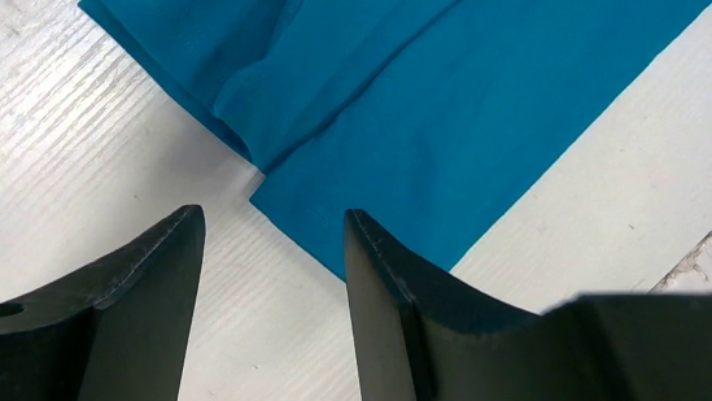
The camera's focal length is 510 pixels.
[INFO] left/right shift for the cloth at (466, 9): right by 8 cm
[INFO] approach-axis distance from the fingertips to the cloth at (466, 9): 12 cm
